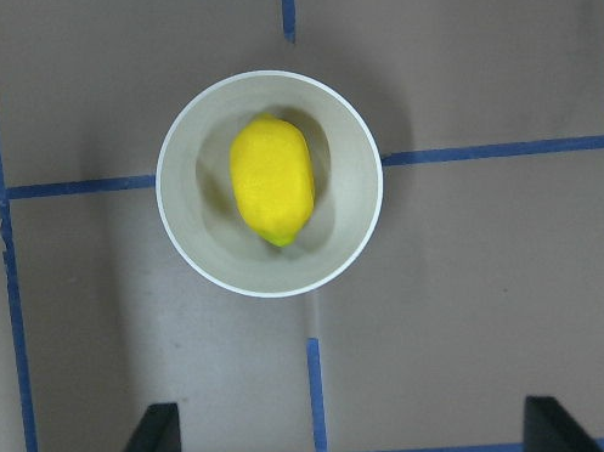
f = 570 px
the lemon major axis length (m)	0.097
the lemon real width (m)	0.056
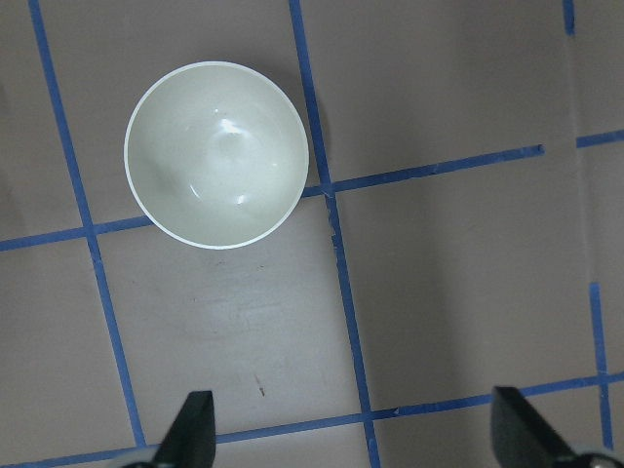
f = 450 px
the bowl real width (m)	0.150
